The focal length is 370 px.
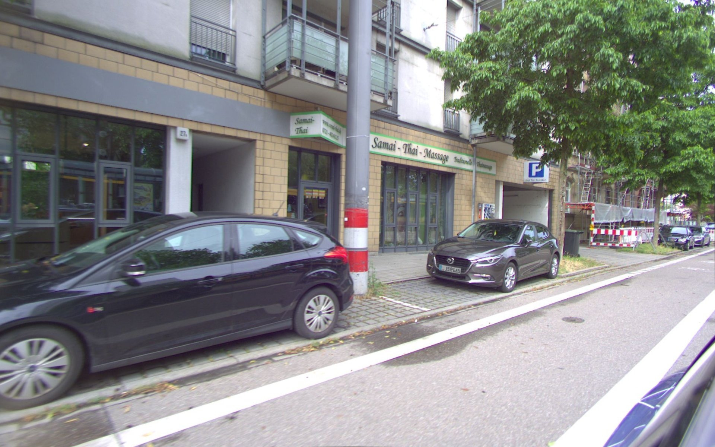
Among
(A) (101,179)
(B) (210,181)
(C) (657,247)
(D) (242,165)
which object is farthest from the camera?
(C) (657,247)

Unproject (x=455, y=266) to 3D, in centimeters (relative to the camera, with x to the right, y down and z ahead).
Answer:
(211, 94, 758)

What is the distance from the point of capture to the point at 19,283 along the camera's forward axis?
9.26 feet

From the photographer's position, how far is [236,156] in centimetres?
1002

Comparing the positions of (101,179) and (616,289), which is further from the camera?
(616,289)

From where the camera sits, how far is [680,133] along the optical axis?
1715 cm

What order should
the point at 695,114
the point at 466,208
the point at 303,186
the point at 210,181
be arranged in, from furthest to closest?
the point at 695,114 → the point at 466,208 → the point at 210,181 → the point at 303,186

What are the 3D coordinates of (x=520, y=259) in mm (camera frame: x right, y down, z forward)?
(3596, 839, 7920)

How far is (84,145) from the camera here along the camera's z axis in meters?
12.4

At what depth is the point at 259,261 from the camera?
4.02 m

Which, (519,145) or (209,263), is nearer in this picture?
(209,263)

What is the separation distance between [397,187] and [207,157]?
6.35 metres

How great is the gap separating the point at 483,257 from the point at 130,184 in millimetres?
7359

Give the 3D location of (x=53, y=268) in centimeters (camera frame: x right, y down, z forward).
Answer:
(-257, 41, 318)

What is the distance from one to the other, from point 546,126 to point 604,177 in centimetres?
1659

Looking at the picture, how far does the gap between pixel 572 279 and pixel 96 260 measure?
33.1 ft

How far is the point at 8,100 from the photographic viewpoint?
6.41m

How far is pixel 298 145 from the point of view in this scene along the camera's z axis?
986 centimetres

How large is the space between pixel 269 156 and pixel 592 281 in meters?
8.60

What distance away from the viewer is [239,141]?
945 cm

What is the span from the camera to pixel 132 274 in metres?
3.14

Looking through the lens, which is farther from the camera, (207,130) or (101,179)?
(207,130)

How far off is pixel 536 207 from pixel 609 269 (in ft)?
35.5
